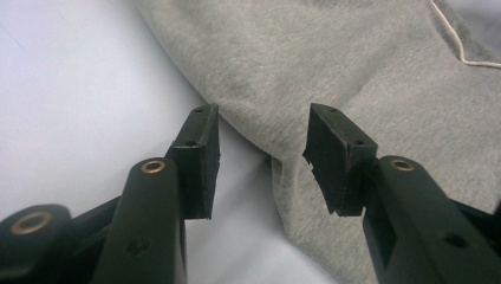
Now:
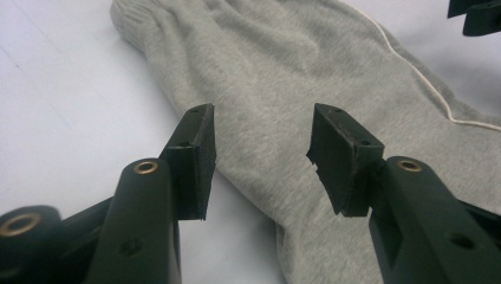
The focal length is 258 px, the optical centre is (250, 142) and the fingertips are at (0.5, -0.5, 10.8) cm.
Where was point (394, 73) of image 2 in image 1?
[408, 2]
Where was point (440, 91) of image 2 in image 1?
[455, 28]
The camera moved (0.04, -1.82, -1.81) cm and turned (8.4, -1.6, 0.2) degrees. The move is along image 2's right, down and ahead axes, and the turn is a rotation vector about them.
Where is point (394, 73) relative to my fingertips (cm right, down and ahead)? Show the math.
Same point in image 1: (408, 2)
Lens distortion: small
With the camera's turn undone = (408, 2) rotated by (-8.4, 1.6, -0.2) degrees = (407, 45)
Parallax in y = 45 - 73 = -28 px
Pixels from centre = 45 - 142 = -97 px
Depth = (focal length · move down - pixels from centre · move ahead) / parallax = (258 · (-1.82) - (-97) · (-1.81)) / (-28) = (-469.56 - 175.57) / (-28) = -645.13 / (-28) = 23.0 cm
Right of the camera = (x - centre x) · depth / focal length = (394 - 250) · 23.0 / 258 = 12.8 cm
Down from the camera = (y - centre y) · depth / focal length = (73 - 142) · 23.0 / 258 = -6.2 cm
From the fingertips = (right, down, depth) - fingertips = (12.8, -6.2, 23.0) - (0.5, -0.5, 10.8) = (12.3, -5.7, 12.2) cm
Is that point where the fingertips would close? no
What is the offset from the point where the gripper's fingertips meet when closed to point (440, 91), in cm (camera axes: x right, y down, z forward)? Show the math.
Same point in image 1: (455, 28)
Lens distortion: small
With the camera's turn undone = (455, 28) rotated by (-8.4, 1.6, -0.2) degrees = (456, 68)
Parallax in y = 68 - 91 = -23 px
Pixels from centre = 68 - 142 = -74 px
Depth = (focal length · move down - pixels from centre · move ahead) / parallax = (258 · (-1.82) - (-74) · (-1.81)) / (-23) = (-469.56 - 133.94) / (-23) = -603.5 / (-23) = 26.2 cm
Right of the camera ≈ 19.5 cm
Down from the camera ≈ -5.2 cm
From the fingertips = (right, down, depth) - fingertips = (19.5, -5.2, 26.2) - (0.5, -0.5, 10.8) = (19.0, -4.7, 15.4) cm
Is that point where the fingertips would close? no
